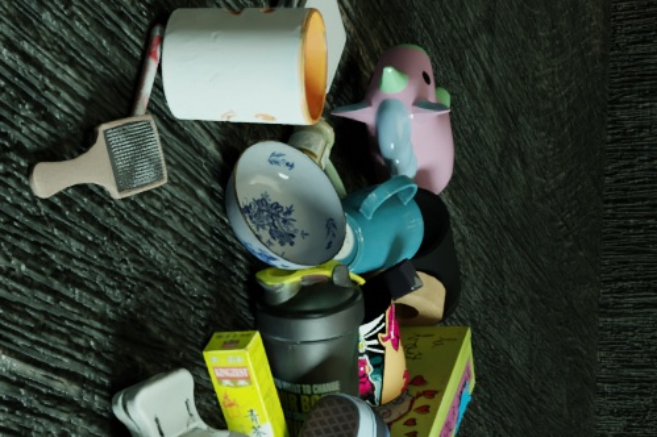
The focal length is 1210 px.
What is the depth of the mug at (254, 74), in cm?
88.5
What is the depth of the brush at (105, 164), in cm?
78.3
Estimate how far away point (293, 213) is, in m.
0.980
